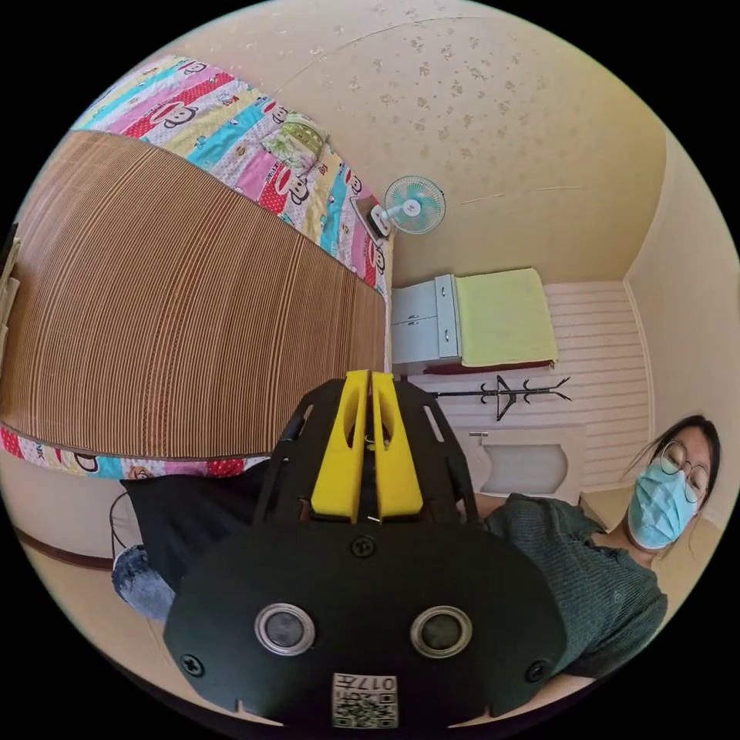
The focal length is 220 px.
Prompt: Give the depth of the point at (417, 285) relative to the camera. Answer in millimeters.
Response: 2575 mm

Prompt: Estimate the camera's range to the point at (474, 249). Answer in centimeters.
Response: 189.6 cm

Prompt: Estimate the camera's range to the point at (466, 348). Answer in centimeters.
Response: 231.7 cm

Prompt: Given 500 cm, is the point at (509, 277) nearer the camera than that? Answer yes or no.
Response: Yes

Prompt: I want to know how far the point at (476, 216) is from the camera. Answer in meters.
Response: 1.467 m

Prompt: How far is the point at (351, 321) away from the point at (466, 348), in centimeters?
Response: 171.2 cm

